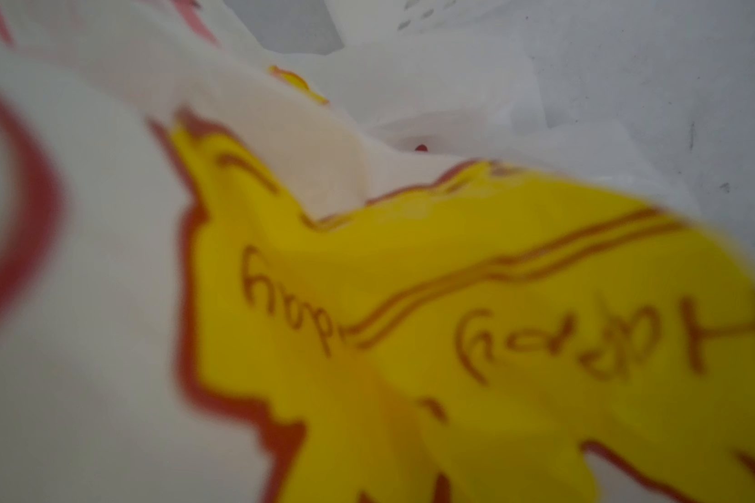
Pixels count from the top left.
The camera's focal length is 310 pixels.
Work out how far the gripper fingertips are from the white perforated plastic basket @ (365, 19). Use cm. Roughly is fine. The fingertips are 20 centimeters from the white perforated plastic basket.
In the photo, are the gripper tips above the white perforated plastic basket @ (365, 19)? No.
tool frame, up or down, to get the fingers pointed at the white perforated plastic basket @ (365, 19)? To aim directly at the white perforated plastic basket @ (365, 19), the end effector must shift, in its own frame, up.
